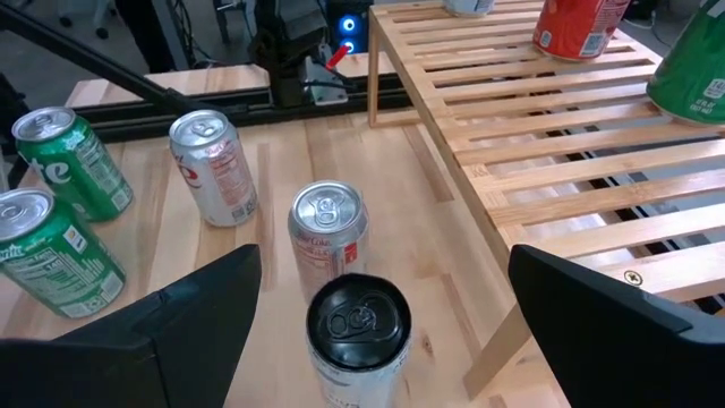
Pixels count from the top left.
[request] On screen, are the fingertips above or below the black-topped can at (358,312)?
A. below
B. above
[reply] B
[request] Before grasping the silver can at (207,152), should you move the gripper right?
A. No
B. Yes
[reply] A
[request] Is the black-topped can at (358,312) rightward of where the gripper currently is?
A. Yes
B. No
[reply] B
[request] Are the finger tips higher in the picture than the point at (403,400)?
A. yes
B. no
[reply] A
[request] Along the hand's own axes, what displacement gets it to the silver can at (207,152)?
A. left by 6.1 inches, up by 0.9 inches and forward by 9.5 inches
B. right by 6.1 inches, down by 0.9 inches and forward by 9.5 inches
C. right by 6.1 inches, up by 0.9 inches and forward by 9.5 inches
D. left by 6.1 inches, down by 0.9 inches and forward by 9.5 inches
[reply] D
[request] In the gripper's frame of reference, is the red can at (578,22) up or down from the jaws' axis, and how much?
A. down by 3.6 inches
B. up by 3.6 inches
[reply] B
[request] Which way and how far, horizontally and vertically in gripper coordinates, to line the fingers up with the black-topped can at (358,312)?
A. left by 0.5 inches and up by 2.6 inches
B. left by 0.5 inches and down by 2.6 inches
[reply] B
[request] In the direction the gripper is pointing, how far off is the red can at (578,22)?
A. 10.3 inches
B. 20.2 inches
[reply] A
